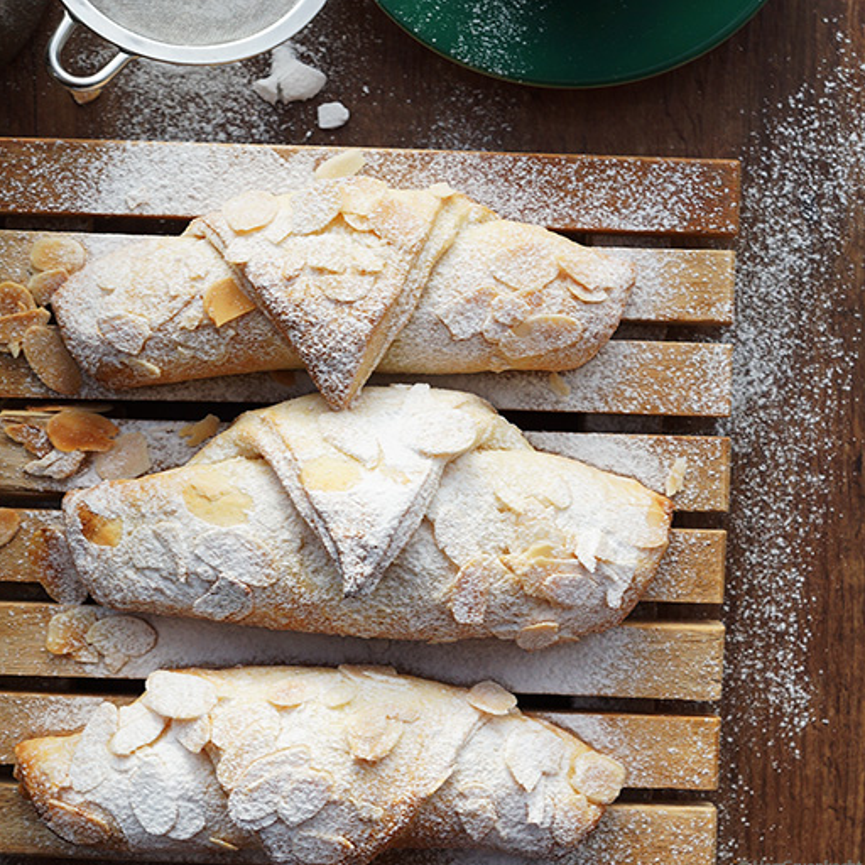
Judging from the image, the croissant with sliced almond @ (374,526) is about 145 mm long.
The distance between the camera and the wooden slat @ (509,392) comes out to 454 mm.
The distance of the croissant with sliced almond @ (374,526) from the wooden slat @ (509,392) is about 60 mm.
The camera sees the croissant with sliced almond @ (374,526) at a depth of 416 mm.
